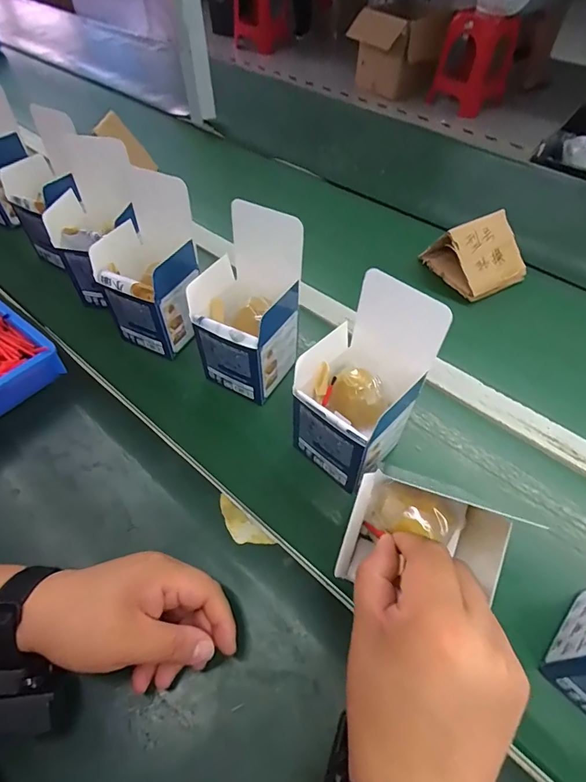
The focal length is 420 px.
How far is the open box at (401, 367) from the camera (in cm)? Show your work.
Edges: (409, 285), (315, 465)
True span ~ 18.0 cm
Apparent span = sqrt((409 - 315)**2 + (465 - 285)**2) = 203 px
Distance = focal length * true span / apparent span = 420 * 18.0 / 203 = 37.2 cm
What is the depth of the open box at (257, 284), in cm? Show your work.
Edges: (247, 201), (236, 393)
True span ~ 20.3 cm
Apparent span = sqrt((247 - 236)**2 + (393 - 201)**2) = 192 px
Distance = focal length * true span / apparent span = 420 * 20.3 / 192 = 44.4 cm
